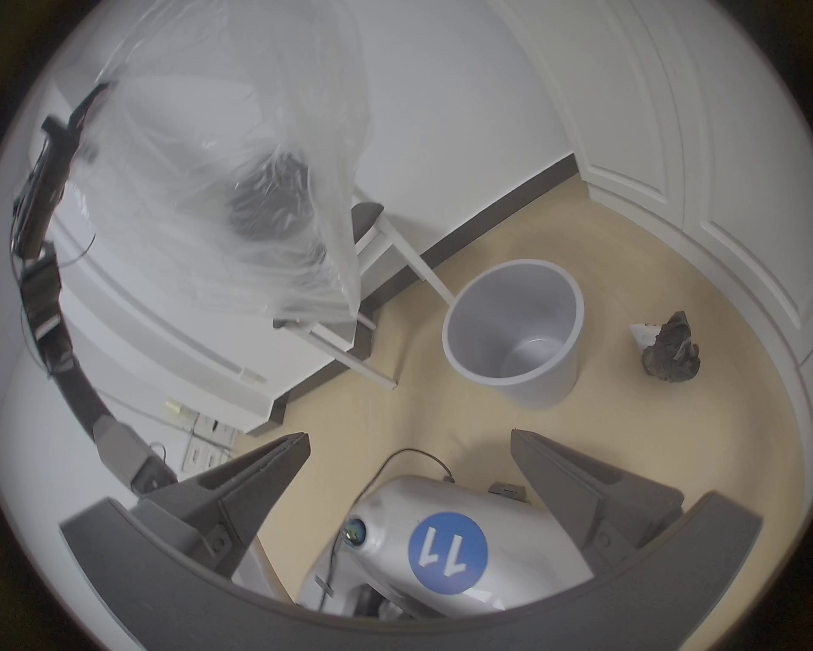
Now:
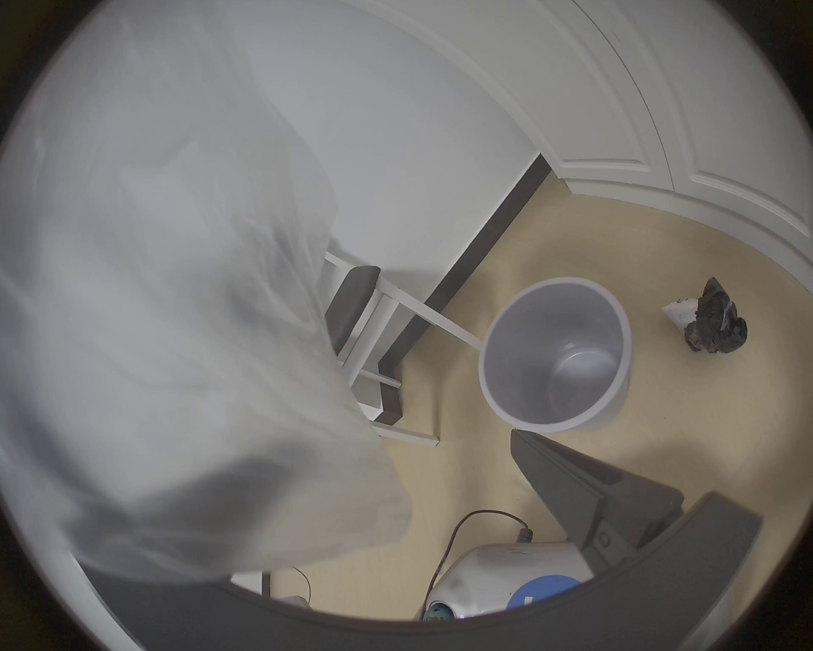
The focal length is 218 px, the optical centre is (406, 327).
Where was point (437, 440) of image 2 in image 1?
[395, 384]
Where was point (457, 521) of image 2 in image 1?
[393, 458]
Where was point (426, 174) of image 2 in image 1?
[456, 134]
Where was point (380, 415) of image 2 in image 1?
[350, 349]
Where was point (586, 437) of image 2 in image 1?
[524, 413]
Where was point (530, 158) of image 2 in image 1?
[562, 153]
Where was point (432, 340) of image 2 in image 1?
[416, 294]
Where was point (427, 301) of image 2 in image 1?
[422, 255]
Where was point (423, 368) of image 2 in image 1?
[400, 317]
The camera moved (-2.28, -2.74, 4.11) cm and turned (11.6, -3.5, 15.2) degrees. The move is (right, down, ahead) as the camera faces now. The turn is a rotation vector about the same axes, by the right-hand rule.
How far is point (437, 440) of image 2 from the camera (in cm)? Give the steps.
Match in image 1: (395, 384)
Lens distortion: too large to triangulate
Depth ≈ 63.9 cm
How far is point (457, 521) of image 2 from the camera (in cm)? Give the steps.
Match in image 1: (393, 458)
Lens distortion: too large to triangulate
Depth ≈ 44.9 cm
